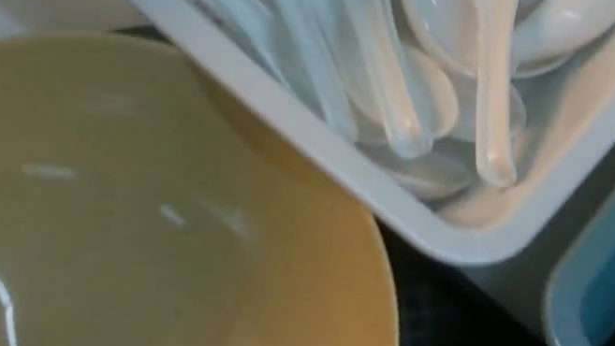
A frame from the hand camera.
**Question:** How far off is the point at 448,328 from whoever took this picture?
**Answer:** 394 millimetres.

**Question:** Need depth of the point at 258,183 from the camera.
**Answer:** 360 millimetres.

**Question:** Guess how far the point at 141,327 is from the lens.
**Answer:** 382 millimetres.

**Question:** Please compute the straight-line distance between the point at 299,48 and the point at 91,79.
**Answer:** 87 millimetres.

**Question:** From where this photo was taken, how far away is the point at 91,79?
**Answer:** 351 millimetres.

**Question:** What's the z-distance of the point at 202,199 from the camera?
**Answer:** 385 millimetres.

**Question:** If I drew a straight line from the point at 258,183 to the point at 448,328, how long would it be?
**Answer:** 116 millimetres.

